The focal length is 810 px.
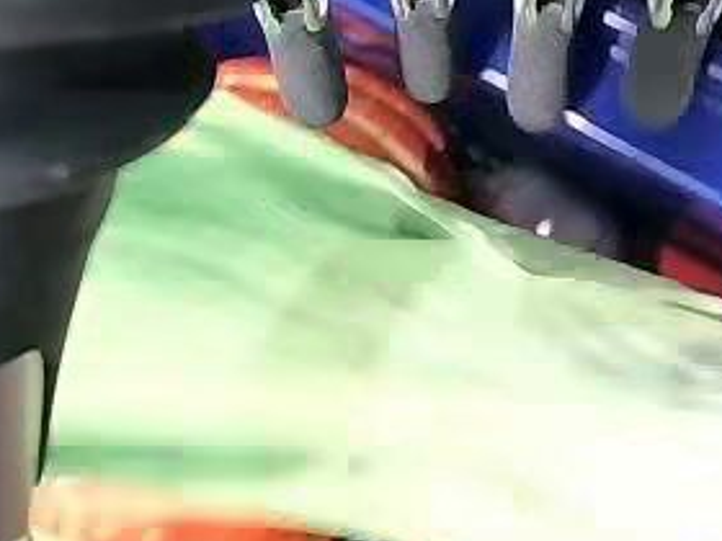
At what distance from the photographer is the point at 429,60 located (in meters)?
0.148

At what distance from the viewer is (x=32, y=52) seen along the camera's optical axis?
49 millimetres

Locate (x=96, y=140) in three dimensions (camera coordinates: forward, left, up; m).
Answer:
(0.054, 0.016, 0.008)

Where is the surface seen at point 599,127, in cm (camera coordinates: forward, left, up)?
(15.9, -4.8, 2.9)

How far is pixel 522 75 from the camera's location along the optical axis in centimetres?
14.7

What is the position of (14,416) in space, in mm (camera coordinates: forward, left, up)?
(70, 27, -12)

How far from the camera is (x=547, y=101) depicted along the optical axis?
5.92 inches

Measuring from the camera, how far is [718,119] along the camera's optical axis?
156 millimetres

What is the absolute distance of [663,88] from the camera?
0.143m

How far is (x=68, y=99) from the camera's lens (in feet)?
0.170

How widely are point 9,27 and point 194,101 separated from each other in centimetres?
1.6

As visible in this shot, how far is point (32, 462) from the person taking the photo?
0.250 feet

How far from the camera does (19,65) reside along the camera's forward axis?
0.162 feet
